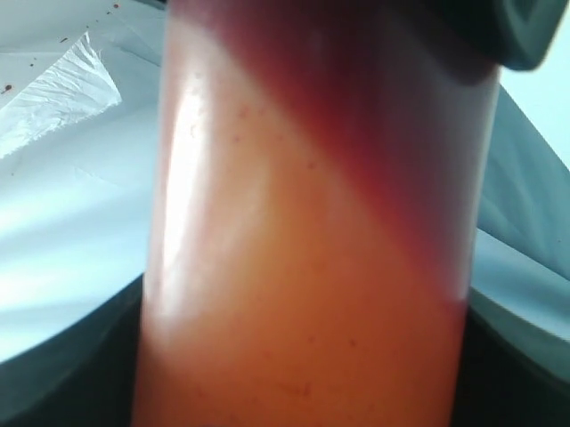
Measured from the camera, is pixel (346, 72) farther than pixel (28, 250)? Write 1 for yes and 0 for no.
0
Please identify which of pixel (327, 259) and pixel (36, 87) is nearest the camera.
pixel (327, 259)
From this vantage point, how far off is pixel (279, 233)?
7.7 cm
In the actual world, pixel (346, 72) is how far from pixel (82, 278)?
78.8 cm
